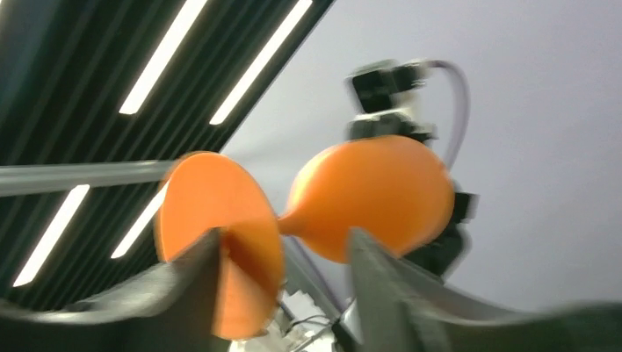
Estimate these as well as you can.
**Could you check which is nearer to the camera, pixel (229, 104) or pixel (79, 64)?**
Pixel (79, 64).

**What depth does the camera see pixel (371, 283) at?**
About 0.11 metres.

**What's the distance to pixel (525, 191) from the camera position?**
About 0.74 metres.

**Compute the depth of pixel (148, 7) in camera coordinates.**
About 1.91 metres.

